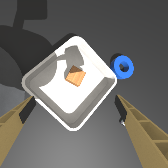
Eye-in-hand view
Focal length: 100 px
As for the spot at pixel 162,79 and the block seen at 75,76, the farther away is the spot at pixel 162,79.
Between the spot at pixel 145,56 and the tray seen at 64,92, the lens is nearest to the tray seen at 64,92.
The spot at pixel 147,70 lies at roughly 32.7 cm from the camera.
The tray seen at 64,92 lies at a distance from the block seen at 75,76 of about 4.7 cm.
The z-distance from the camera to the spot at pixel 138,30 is 33.6 cm.
